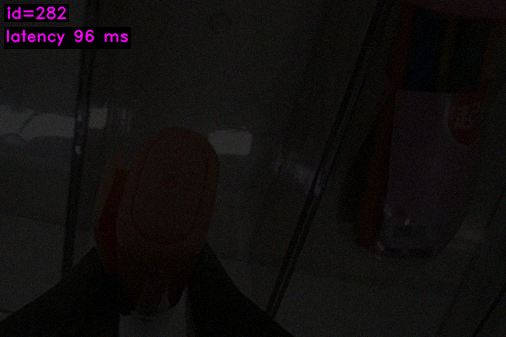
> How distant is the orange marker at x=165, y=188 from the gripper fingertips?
38 mm
